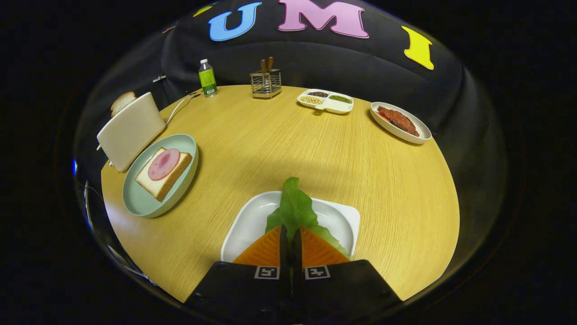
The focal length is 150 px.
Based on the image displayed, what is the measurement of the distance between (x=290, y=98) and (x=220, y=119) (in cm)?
23.5

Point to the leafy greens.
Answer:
[295, 207]

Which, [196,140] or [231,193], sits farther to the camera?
[196,140]

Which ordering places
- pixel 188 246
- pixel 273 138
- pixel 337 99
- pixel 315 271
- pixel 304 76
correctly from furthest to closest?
pixel 304 76 > pixel 337 99 > pixel 273 138 > pixel 188 246 > pixel 315 271

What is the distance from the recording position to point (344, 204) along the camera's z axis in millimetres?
190

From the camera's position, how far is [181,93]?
0.714m

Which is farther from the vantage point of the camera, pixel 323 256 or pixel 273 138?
pixel 273 138

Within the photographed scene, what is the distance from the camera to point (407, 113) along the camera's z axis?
346mm

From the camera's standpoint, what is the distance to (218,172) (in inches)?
9.06

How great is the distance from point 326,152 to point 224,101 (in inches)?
17.66

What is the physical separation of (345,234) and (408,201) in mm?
133

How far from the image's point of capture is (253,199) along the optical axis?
188 mm

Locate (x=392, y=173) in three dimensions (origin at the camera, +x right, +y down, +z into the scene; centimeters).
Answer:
(18.1, 1.0, 22.4)

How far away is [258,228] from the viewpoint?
0.554ft

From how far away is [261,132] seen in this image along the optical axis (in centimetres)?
30.5

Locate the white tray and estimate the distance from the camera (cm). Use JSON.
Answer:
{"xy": [252, 216], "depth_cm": 17.9}

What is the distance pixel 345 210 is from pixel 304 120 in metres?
0.254

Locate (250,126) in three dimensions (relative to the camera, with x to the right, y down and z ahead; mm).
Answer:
(-99, -113, 323)

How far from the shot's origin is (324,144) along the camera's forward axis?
0.897 feet
